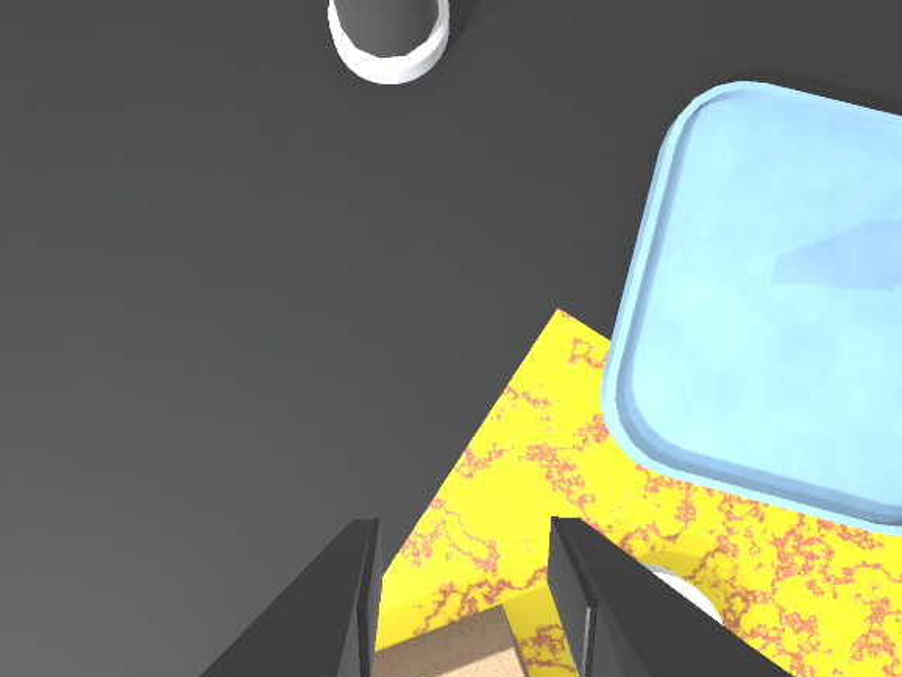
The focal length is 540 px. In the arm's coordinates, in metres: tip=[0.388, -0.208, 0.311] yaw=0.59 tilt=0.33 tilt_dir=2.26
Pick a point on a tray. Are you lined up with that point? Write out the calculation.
Tray: pixel (785, 309)
Spot straight below the gripper: (451, 446)
Gap right in the image: about 0.247 m
Gap up in the image: about 0.098 m
Image right, in the arm's axes = (cos(yaw), sin(yaw)) = (cos(0.59), sin(0.59)) = (0.831, 0.556)
Image up, in the arm's axes = (-sin(yaw), cos(yaw)) = (-0.556, 0.831)
Move = gap right * image right + gap up * image up = 0.247 * (0.831, 0.556) + 0.098 * (-0.556, 0.831) = (0.151, 0.219) m
Goal = tip + move = (0.388, -0.208) + (0.151, 0.219) = (0.539, 0.011) m
Length of the move = sqrt(0.151^2 + 0.219^2) = 0.266 m
Lined up (within 0.02 m)? 0.266 >= 0.02, so no
